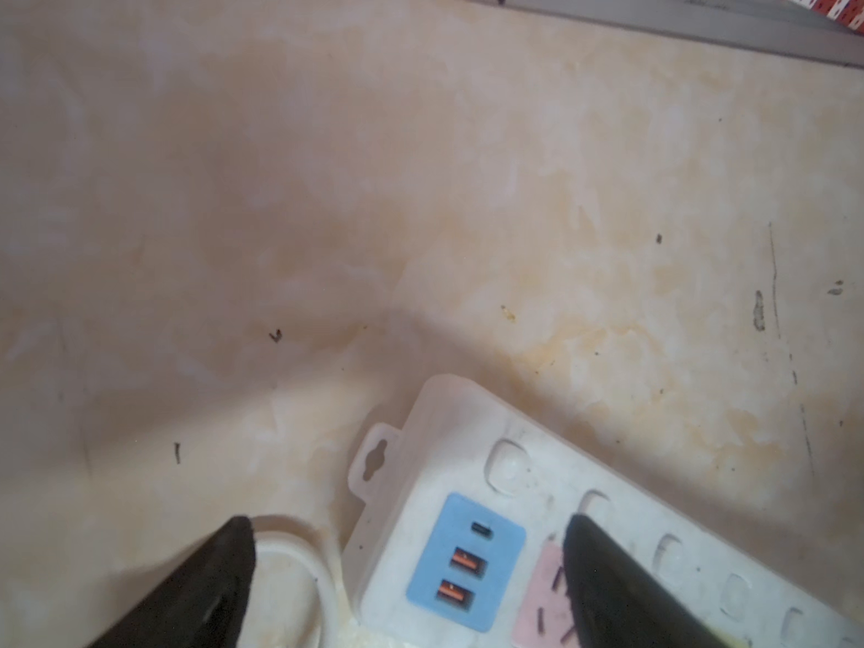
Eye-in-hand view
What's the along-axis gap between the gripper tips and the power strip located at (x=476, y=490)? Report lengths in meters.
About 0.03 m
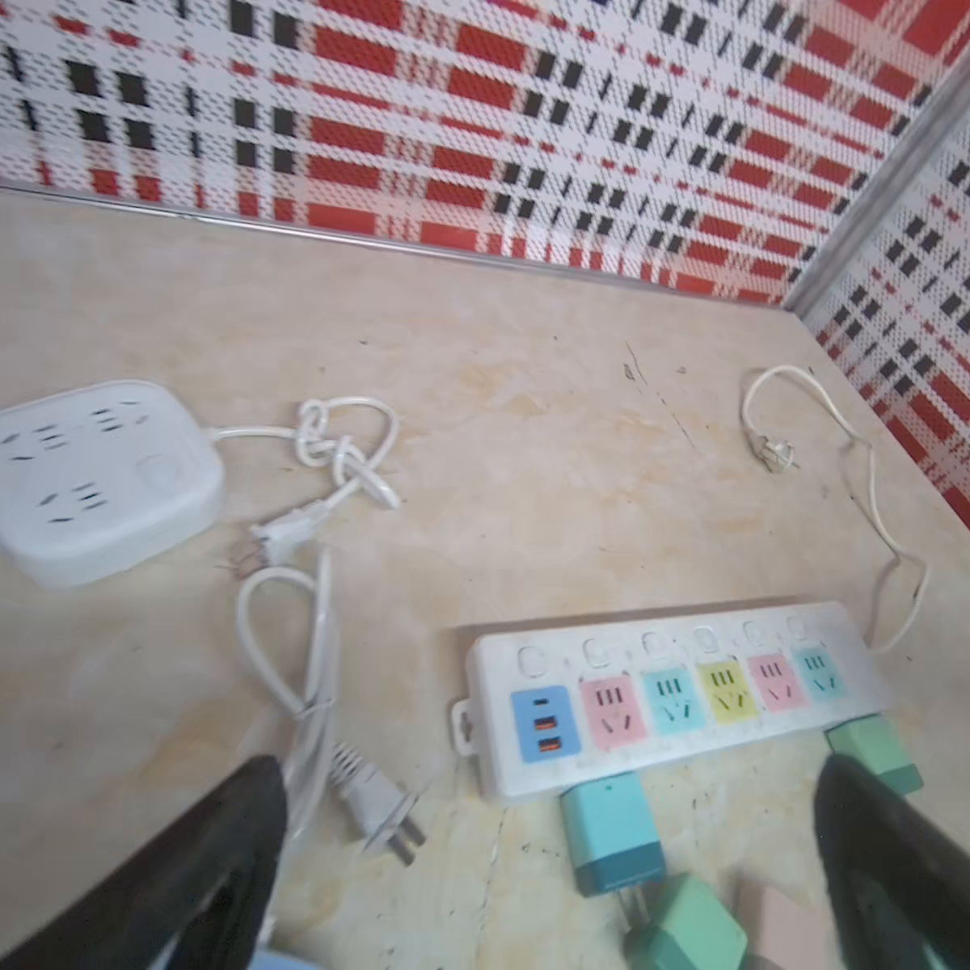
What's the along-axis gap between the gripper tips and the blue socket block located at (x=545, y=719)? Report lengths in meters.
About 0.14 m
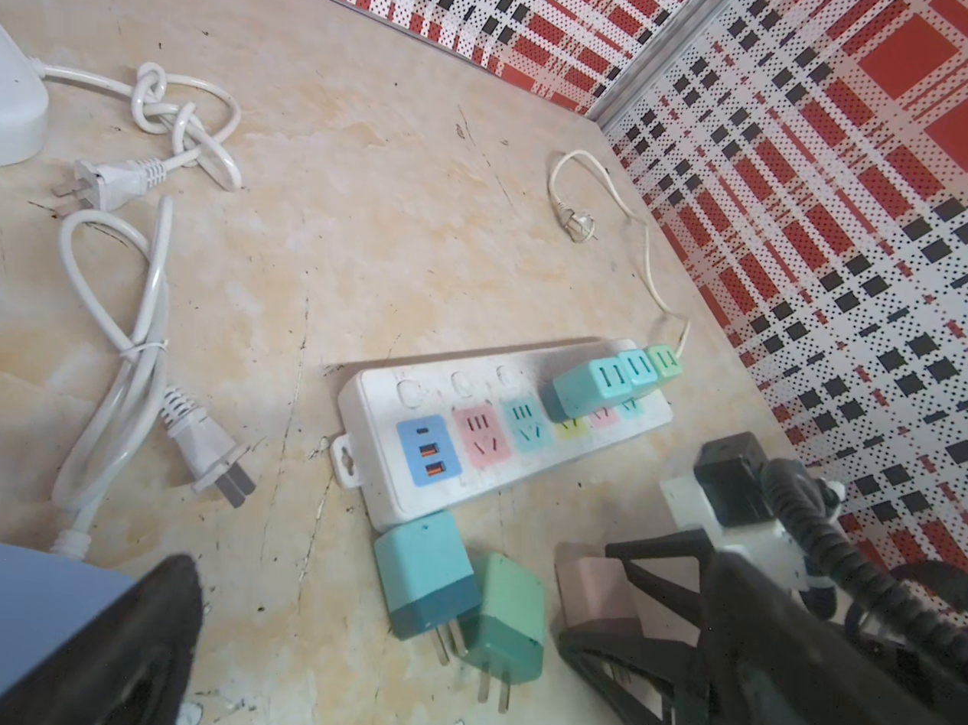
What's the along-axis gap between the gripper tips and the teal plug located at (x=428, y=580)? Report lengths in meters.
About 0.10 m
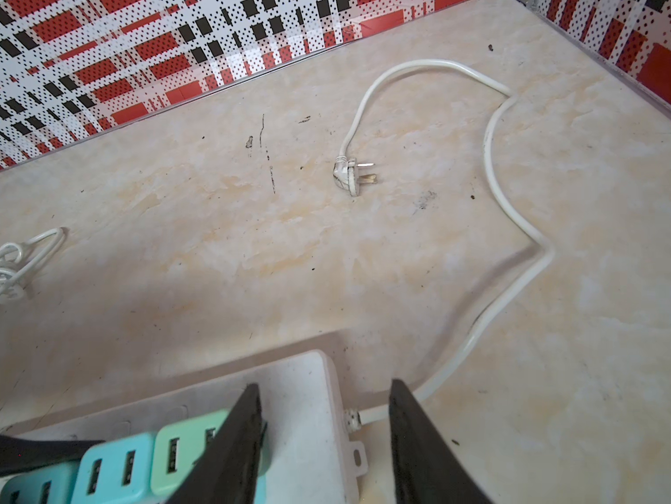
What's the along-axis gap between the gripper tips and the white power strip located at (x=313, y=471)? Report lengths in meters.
About 0.03 m
